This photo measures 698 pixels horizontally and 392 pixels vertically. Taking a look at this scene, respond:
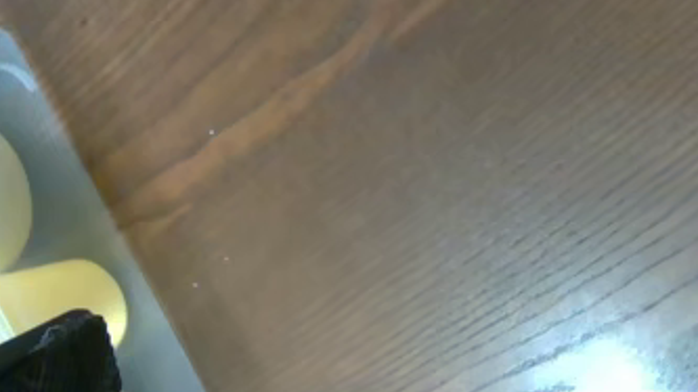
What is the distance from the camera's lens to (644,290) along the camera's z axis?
0.294 metres

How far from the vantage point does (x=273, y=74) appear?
33.7 centimetres

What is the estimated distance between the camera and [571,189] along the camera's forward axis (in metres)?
0.295

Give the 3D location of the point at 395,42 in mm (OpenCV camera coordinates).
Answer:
(22, -71, 309)

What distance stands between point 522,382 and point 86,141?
263 mm

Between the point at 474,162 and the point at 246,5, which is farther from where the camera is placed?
the point at 246,5

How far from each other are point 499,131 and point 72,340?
233mm

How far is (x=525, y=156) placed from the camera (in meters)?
0.299

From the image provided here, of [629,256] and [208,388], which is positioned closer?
[629,256]

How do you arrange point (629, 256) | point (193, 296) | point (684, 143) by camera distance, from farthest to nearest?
point (193, 296), point (629, 256), point (684, 143)

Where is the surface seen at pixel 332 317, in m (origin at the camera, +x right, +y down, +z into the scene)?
(-0.007, 0.061, 0.359)

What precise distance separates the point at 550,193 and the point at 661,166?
49 millimetres

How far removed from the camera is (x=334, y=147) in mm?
335

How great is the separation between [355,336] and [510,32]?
0.562 ft

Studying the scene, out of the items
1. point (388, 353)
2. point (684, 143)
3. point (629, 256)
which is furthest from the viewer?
point (388, 353)

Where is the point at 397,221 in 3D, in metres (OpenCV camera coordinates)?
(0.024, 0.012, 0.332)

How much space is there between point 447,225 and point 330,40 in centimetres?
10.4

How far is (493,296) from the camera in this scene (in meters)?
0.322

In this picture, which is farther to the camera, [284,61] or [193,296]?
[193,296]

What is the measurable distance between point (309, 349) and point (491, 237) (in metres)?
0.118

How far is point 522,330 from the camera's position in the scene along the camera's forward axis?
32.1 cm

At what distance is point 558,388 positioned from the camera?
321 millimetres

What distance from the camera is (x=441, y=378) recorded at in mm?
344
